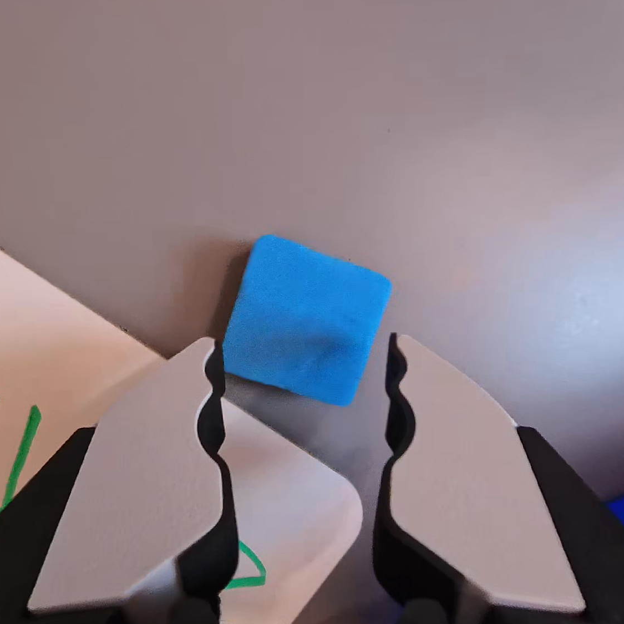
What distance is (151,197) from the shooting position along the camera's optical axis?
168 millimetres

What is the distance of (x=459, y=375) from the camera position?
0.350ft

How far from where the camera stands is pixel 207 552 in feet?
0.212

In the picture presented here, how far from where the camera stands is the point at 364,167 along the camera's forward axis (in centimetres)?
17.6

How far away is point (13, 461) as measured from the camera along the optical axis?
0.164m

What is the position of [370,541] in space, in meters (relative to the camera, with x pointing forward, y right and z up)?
(0.183, 0.025, -0.101)

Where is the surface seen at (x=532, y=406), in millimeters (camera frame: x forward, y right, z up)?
(188, 94, -42)

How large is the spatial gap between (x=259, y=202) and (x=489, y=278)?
0.095m

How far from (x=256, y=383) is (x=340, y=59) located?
0.122 metres

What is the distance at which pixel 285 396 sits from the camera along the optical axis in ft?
0.577

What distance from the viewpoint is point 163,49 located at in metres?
0.166

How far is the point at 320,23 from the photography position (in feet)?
0.563

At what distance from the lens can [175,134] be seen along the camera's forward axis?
0.168 metres

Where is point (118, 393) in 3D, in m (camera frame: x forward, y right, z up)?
(0.168, -0.074, -0.033)
